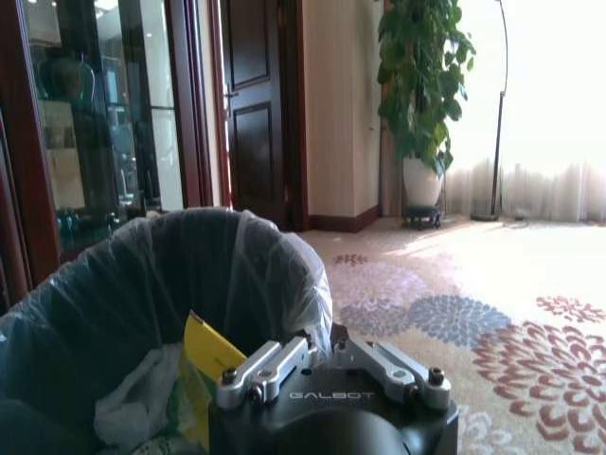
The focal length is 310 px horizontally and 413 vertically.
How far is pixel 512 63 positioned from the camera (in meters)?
2.521

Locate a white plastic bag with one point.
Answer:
(137, 403)

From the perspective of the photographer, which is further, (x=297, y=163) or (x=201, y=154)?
(x=297, y=163)

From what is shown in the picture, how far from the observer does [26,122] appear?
629 mm

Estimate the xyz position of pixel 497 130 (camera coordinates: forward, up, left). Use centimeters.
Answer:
(251.2, 63.6, -157.7)

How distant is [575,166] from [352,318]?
7.549ft

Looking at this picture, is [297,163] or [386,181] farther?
[386,181]

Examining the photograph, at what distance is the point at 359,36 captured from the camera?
92.34 inches

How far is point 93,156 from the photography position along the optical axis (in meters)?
0.803

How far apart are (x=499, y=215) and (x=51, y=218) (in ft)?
9.914

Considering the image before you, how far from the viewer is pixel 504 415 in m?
0.741

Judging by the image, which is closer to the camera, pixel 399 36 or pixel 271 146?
pixel 399 36

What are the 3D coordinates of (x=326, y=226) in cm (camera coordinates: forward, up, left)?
(252.6, 4.6, -16.8)

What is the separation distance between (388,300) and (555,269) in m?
0.925

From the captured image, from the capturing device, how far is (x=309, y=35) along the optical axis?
94.13 inches

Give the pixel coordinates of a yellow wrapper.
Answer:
[204, 366]

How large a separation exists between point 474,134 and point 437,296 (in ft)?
6.161

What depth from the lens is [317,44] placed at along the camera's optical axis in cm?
237.6

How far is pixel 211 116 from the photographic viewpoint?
1.650 meters
